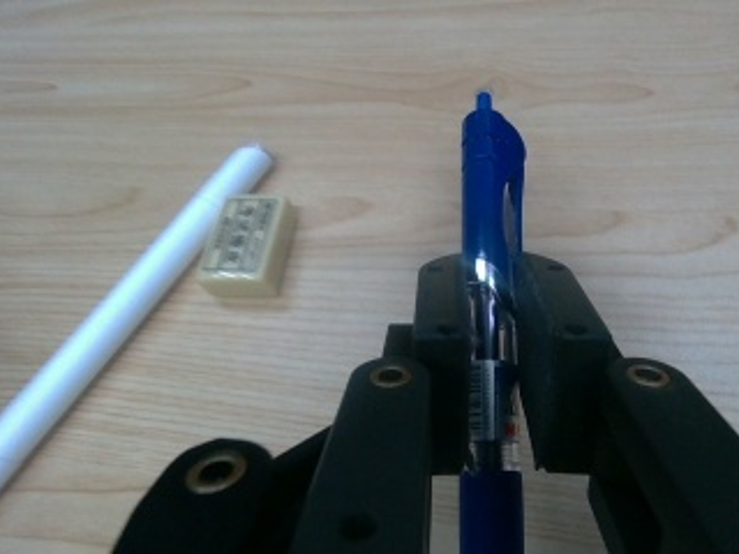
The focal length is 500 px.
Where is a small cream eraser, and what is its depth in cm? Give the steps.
Pixel: (248, 241)
Edges: (233, 297), (260, 194)
Size in pixels = √((260 − 233)² + (297 − 194)²) = 106 px
Physical size ≈ 3.4 cm
Distance from the camera = focal length × physical size ÷ size in pixels = 500 × 3.4 ÷ 106 = 16.0 cm
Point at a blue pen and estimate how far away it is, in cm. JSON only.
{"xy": [493, 148], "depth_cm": 12.3}
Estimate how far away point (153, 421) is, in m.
0.143
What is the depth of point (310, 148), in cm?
19.0
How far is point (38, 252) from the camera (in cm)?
18.1
